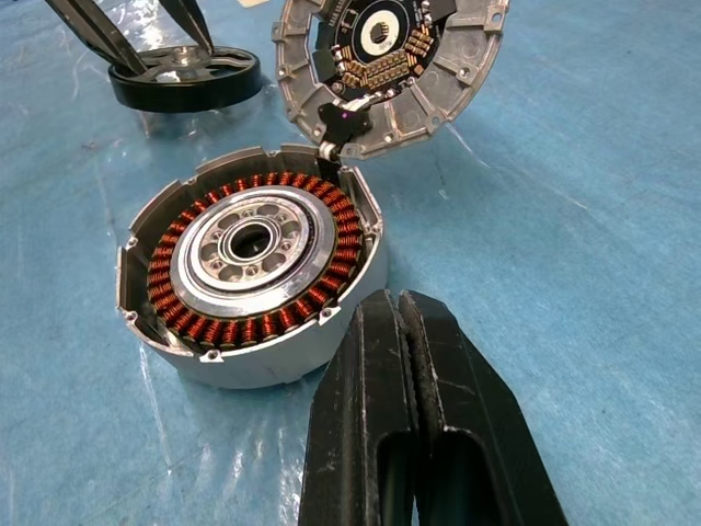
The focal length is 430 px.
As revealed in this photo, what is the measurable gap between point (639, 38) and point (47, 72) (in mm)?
400

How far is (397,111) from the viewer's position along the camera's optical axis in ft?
0.505

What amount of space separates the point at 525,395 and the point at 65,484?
5.94 inches

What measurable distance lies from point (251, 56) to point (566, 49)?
18.1 cm

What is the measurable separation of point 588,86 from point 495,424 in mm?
218

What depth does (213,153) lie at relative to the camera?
0.771 feet

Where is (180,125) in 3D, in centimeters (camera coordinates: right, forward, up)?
(-9.8, 25.7, 8.3)

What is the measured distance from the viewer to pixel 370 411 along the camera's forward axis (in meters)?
0.060

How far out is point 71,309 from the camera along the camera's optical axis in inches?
7.30

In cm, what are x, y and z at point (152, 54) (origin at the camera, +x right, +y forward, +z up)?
(-11.5, 25.7, 12.6)

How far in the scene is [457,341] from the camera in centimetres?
7.4

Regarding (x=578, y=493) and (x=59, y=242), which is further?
(x=59, y=242)

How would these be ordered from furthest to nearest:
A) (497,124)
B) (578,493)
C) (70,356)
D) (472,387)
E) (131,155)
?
(131,155) > (497,124) > (70,356) > (578,493) > (472,387)

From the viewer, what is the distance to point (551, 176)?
185mm

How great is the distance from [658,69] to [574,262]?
13.3cm

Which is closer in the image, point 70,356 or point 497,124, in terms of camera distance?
point 70,356

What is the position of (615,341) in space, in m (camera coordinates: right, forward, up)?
(0.086, 0.139, -0.024)

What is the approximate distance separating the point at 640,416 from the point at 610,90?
163mm

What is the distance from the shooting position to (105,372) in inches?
6.48

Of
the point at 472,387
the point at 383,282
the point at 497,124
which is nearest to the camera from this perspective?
the point at 472,387

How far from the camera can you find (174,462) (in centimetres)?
14.0

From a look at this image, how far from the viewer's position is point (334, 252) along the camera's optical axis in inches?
5.71
